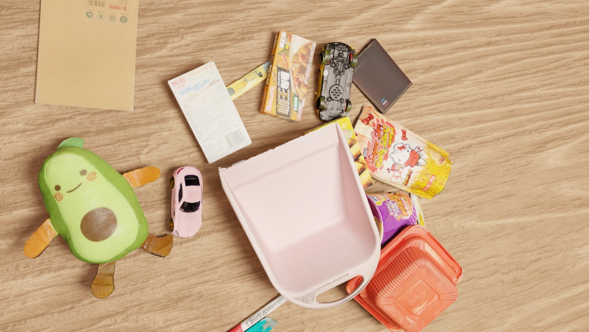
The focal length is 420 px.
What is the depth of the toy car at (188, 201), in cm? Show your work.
Edge pixels: (186, 165), (186, 237)
True size ≈ 12.2 cm
Apparent size = 237 - 165 = 72 px
Depth = focal length · true size / apparent size = 420 · 12.2 / 72 = 71.2 cm
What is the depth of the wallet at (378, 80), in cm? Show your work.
Edge pixels: (358, 53), (398, 99)
True size ≈ 12.1 cm
Apparent size = √((398 - 358)² + (99 - 53)²) = 61 px
Depth = focal length · true size / apparent size = 420 · 12.1 / 61 = 83.3 cm
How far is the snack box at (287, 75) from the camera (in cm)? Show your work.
Edge pixels: (297, 35), (280, 118)
True size ≈ 15.6 cm
Apparent size = √((297 - 280)² + (118 - 35)²) = 85 px
Depth = focal length · true size / apparent size = 420 · 15.6 / 85 = 77.1 cm
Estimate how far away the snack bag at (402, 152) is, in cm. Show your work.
Edge pixels: (353, 126), (446, 182)
True size ≈ 21.5 cm
Apparent size = √((446 - 353)² + (182 - 126)²) = 109 px
Depth = focal length · true size / apparent size = 420 · 21.5 / 109 = 82.8 cm
